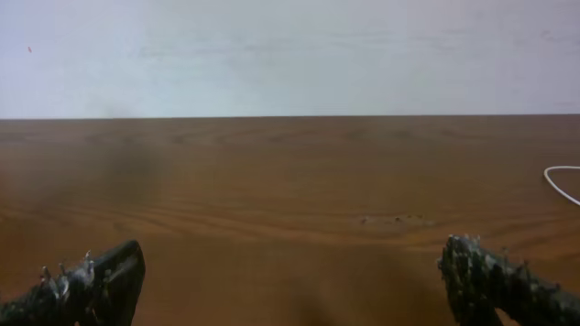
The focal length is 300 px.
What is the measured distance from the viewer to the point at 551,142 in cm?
46.5

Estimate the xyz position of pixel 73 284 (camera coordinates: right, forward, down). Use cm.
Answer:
(-4.9, 6.7, 2.8)

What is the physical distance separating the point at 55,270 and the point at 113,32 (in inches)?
19.02

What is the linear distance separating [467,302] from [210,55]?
23.81 inches

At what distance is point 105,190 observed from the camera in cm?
44.5

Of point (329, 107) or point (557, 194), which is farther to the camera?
point (329, 107)

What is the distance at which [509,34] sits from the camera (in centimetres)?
49.7

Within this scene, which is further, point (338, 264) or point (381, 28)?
point (381, 28)

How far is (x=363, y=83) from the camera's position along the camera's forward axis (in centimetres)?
57.5

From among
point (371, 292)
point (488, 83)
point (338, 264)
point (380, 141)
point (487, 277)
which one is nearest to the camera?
point (487, 277)

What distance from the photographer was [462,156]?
44.9 centimetres

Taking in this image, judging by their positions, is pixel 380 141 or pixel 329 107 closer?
pixel 380 141

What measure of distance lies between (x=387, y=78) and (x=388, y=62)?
1.14 inches

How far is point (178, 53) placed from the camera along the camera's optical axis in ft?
1.964

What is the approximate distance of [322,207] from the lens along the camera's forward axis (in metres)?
0.375

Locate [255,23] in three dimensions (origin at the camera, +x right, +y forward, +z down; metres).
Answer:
(-0.064, 0.547, -0.258)

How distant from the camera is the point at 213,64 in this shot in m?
0.599

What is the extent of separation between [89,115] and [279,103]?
0.474 m

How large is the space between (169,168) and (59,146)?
29.5 centimetres

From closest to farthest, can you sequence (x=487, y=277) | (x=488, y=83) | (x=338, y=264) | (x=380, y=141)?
1. (x=487, y=277)
2. (x=338, y=264)
3. (x=380, y=141)
4. (x=488, y=83)

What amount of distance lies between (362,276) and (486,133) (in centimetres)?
37.7

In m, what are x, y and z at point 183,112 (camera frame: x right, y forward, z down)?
(-0.240, 0.667, -0.115)

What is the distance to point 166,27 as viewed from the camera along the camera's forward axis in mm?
574
